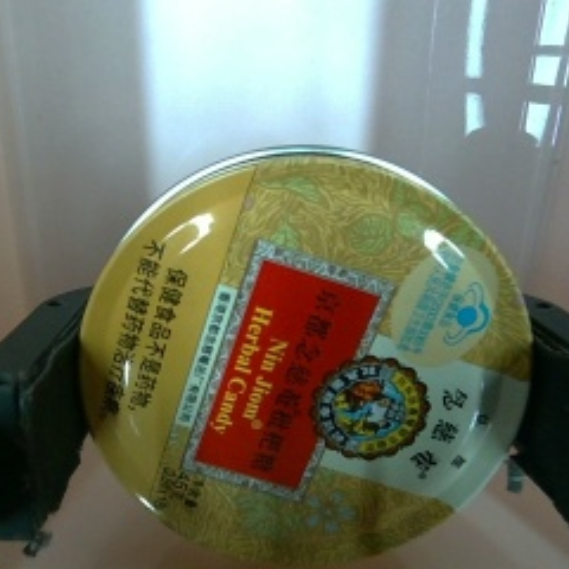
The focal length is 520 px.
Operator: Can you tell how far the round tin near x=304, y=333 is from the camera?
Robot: I'd estimate 68 millimetres.
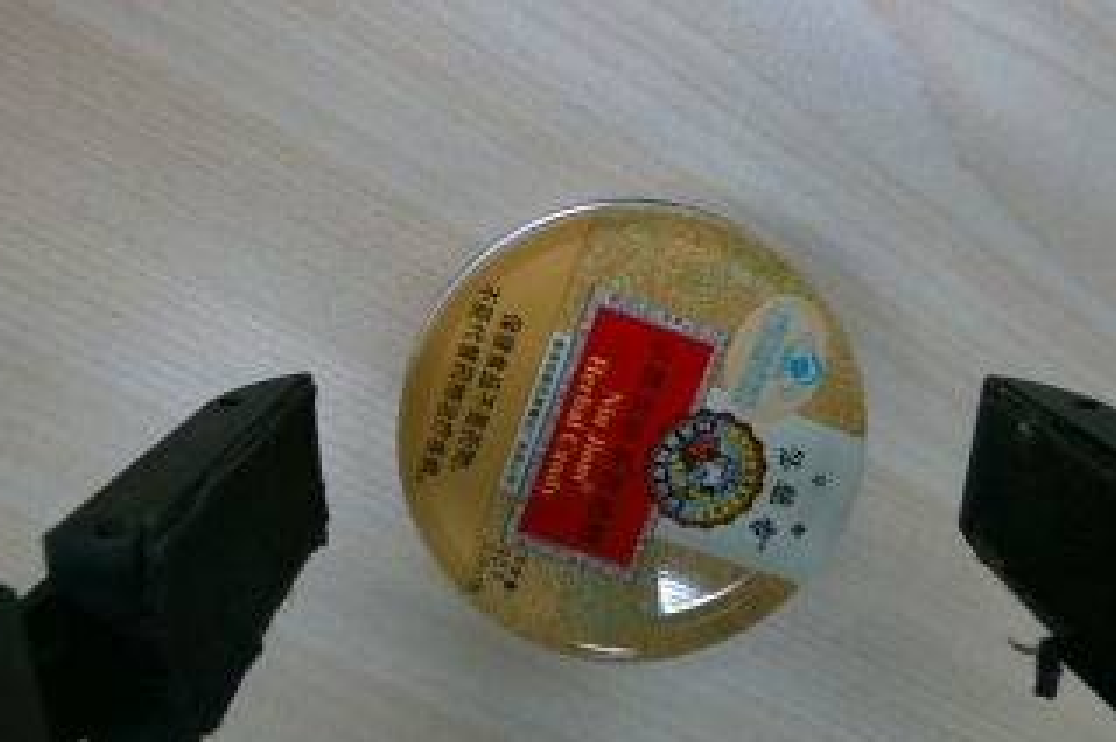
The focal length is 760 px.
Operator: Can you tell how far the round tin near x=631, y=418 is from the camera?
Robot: I'd estimate 112 millimetres.
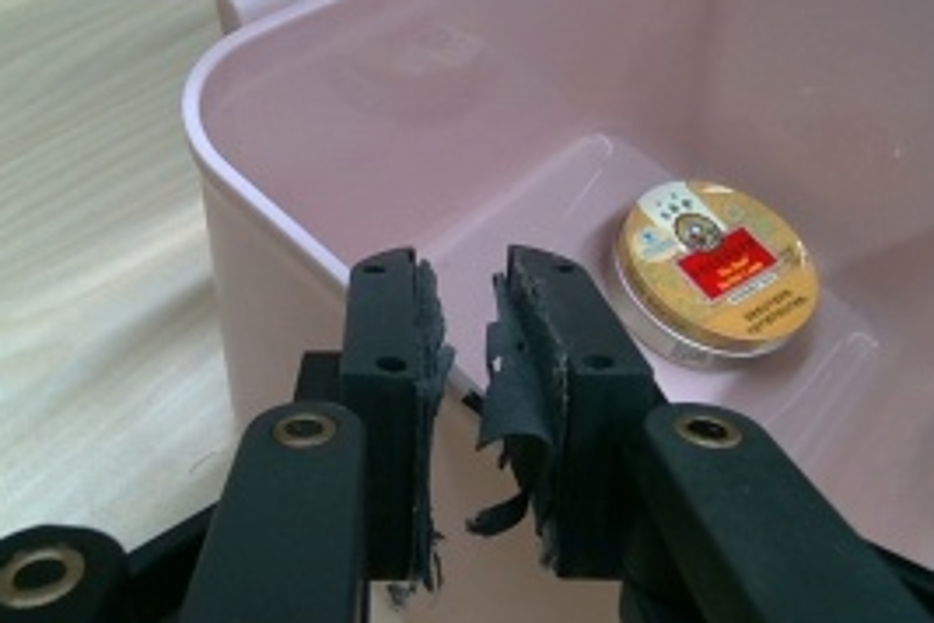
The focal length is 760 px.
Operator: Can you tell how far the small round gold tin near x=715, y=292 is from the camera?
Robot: I'd estimate 258 millimetres.
